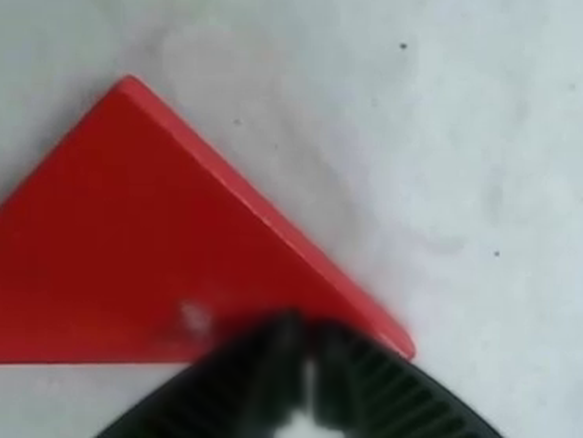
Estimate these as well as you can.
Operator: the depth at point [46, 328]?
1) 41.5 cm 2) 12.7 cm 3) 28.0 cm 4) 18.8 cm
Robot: 2)
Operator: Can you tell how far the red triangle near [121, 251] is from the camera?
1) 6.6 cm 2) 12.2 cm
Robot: 2)
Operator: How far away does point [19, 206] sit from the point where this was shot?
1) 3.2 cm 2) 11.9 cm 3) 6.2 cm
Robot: 2)
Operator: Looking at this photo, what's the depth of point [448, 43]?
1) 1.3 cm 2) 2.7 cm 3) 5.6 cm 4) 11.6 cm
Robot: 4)
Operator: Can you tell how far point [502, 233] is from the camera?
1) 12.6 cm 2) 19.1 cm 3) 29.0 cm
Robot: 1)
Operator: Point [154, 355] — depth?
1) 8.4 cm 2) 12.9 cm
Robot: 2)
